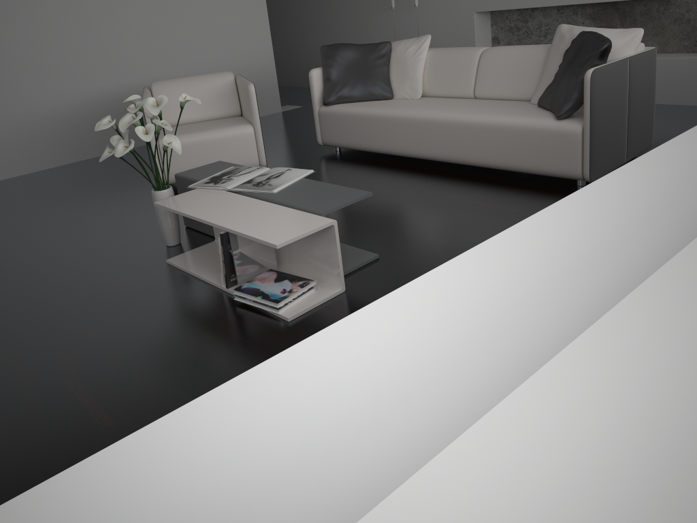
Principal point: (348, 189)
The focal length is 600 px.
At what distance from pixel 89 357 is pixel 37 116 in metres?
3.73

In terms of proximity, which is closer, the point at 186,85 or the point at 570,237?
the point at 570,237

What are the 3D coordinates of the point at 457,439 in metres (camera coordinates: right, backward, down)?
(0.05, -0.27, 0.11)

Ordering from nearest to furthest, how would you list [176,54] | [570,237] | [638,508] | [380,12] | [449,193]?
1. [638,508]
2. [570,237]
3. [449,193]
4. [176,54]
5. [380,12]

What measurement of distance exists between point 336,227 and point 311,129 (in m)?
3.45

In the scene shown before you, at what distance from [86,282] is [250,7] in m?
4.33

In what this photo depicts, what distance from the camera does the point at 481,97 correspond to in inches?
166

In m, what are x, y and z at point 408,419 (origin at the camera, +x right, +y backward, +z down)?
(0.04, -0.37, 0.14)

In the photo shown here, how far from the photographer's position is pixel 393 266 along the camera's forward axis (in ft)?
8.59

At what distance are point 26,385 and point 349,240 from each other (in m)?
1.50

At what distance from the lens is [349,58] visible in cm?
461

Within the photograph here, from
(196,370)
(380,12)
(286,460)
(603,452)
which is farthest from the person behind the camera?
(380,12)

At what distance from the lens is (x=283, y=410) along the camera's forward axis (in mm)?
393

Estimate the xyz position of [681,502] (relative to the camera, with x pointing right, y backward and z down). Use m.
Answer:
(0.12, -0.22, 0.12)

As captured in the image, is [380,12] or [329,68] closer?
[329,68]

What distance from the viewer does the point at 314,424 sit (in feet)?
1.24

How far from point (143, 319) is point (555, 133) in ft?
7.49

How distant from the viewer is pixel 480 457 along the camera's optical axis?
255mm

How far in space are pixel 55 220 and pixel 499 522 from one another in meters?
4.08

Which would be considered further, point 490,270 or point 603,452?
point 490,270

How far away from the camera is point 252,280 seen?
2521 mm

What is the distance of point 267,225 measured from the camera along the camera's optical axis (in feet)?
7.77

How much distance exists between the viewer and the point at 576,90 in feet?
10.5
